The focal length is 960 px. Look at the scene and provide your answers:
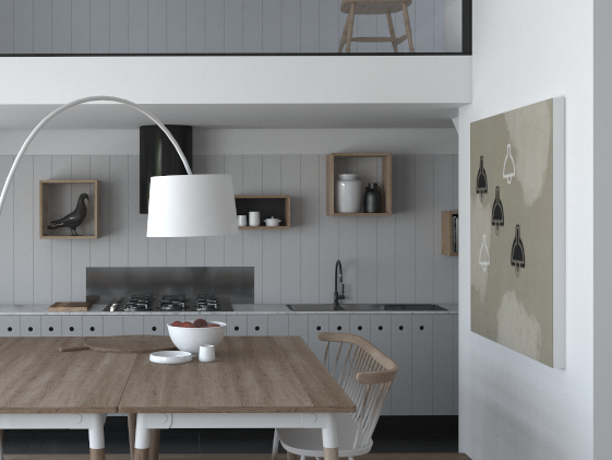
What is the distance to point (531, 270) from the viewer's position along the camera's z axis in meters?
4.78

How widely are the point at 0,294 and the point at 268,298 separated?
2.15m

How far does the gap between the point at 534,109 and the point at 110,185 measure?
389 cm

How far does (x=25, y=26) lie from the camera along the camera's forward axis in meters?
5.71

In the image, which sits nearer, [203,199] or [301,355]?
[203,199]

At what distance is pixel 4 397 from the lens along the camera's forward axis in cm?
388

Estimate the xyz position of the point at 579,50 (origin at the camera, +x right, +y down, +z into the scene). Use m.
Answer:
(1.18, -0.78, 4.34)

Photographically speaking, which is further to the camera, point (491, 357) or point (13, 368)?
point (491, 357)

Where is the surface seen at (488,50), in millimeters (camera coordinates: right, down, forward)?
(1028, -1023, 5632)

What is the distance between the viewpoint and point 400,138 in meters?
7.85

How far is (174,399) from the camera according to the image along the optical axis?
3898 mm

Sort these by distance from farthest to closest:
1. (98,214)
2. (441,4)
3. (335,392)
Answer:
(98,214) → (441,4) → (335,392)

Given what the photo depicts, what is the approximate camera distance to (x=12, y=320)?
22.8 ft

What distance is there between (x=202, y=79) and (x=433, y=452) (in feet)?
9.79

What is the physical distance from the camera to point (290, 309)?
23.9 feet

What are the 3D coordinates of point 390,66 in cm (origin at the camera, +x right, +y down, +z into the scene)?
(50, -99, 589)

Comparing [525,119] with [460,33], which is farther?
[460,33]

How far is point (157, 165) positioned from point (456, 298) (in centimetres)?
263

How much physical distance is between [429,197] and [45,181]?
3.05 metres

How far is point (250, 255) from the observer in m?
7.73

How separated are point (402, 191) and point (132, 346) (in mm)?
3294

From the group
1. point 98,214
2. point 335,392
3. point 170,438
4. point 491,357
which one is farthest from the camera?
point 98,214

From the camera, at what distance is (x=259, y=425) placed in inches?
152
